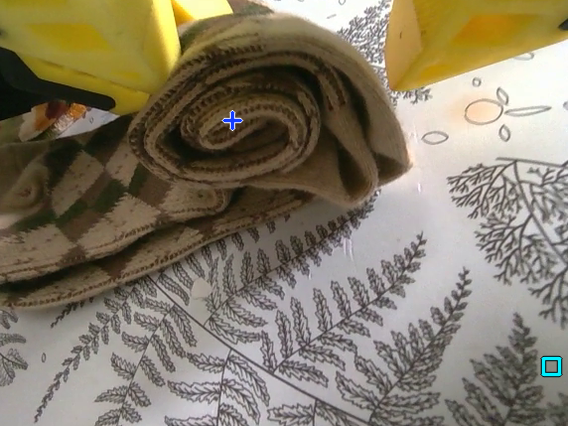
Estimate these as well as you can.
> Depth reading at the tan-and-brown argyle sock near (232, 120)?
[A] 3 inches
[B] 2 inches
A
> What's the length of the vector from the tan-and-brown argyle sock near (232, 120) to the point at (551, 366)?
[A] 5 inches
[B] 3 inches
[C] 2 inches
B
